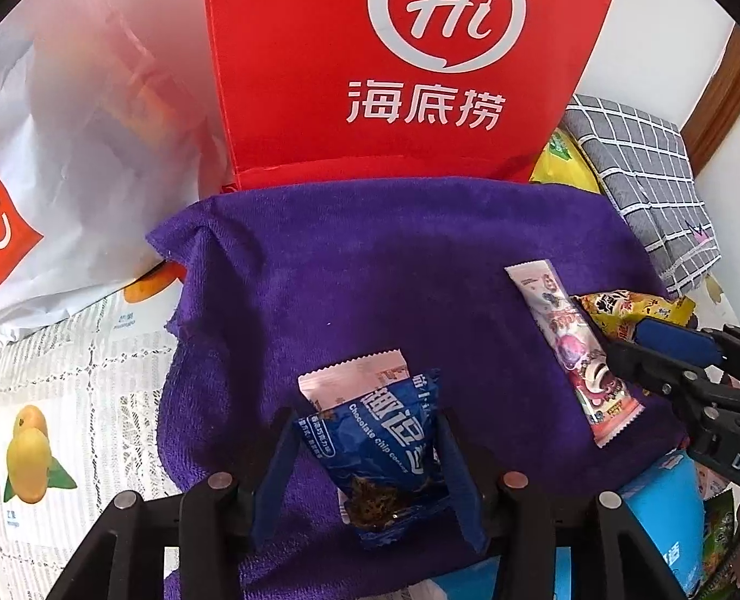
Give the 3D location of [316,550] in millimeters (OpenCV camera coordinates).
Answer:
(-21, 95, 101)

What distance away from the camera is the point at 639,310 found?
162 millimetres

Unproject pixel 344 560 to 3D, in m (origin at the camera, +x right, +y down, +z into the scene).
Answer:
(-0.009, 0.096, 0.096)

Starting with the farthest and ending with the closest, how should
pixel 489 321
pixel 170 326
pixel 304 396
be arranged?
pixel 489 321 → pixel 304 396 → pixel 170 326

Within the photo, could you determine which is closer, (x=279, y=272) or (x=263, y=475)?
(x=263, y=475)

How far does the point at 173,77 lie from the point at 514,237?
0.262 meters

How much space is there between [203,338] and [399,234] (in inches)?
5.37

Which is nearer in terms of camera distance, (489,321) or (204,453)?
(204,453)

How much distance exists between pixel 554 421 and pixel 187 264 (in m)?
0.225

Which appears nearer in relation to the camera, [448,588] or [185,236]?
[448,588]

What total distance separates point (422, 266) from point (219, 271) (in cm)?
11.9

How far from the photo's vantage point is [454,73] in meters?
0.148

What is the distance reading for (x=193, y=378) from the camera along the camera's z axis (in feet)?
0.386

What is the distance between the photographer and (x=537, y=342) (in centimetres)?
18.6

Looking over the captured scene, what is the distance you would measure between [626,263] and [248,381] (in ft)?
0.956

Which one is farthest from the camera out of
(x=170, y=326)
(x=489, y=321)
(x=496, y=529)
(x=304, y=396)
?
(x=489, y=321)

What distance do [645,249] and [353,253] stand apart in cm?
25.3

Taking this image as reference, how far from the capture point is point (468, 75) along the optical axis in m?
0.150

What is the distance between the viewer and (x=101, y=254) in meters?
0.140

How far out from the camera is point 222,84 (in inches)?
4.95

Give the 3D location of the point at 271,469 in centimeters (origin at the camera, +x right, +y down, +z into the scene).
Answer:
(-2.5, 4.3, 7.5)

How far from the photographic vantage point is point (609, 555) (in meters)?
0.038

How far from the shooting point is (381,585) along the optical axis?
8.6 centimetres
